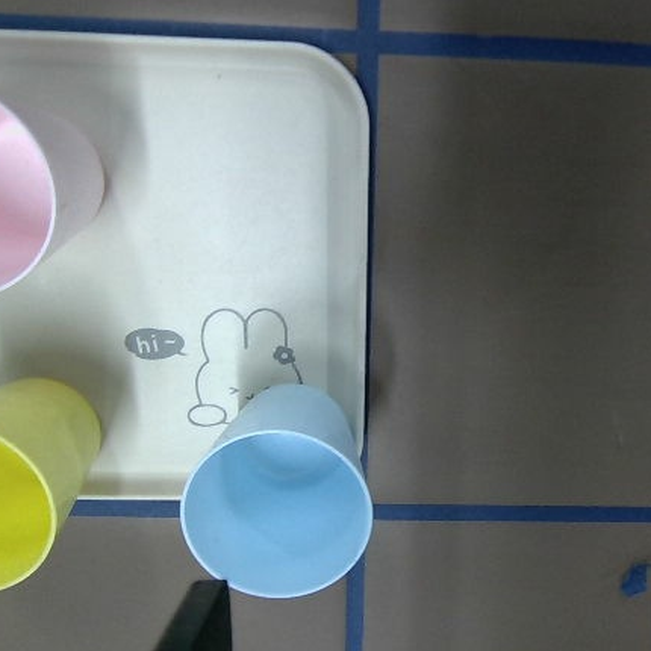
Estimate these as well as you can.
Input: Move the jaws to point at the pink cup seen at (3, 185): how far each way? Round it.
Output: Left by 19 centimeters and up by 11 centimeters.
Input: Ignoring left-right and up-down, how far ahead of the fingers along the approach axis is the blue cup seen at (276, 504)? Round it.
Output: 18 centimeters.
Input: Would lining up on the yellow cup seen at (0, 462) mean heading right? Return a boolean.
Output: False
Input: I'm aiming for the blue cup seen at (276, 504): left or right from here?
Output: Left.
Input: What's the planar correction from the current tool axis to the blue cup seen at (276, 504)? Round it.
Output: Left by 7 centimeters and down by 4 centimeters.
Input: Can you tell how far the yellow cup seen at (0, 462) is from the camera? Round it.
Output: 33 centimeters.
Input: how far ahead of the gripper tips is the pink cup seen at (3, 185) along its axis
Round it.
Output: 16 centimeters.
